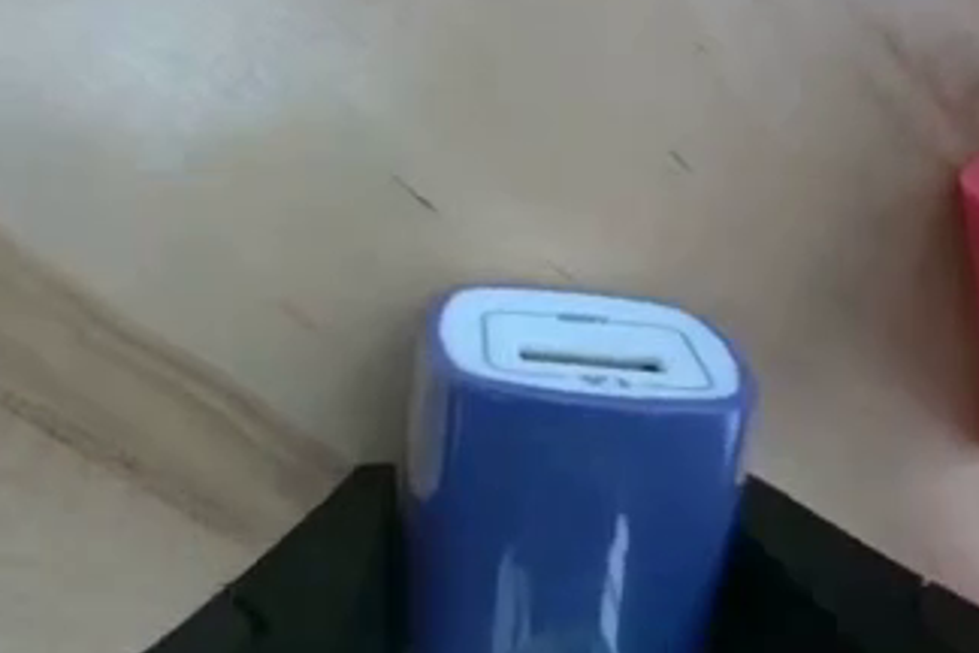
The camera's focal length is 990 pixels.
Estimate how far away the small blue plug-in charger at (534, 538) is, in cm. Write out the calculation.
Actual size ~ 2.7 cm
Edges: (405, 523), (723, 561)
Size in the image = sqrt((723 - 405)**2 + (561 - 523)**2) = 320 px
Depth = focal length * actual size / size in the image = 990 * 2.7 / 320 = 8.4 cm
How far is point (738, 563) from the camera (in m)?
0.09
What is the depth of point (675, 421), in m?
0.08
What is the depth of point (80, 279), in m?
0.10
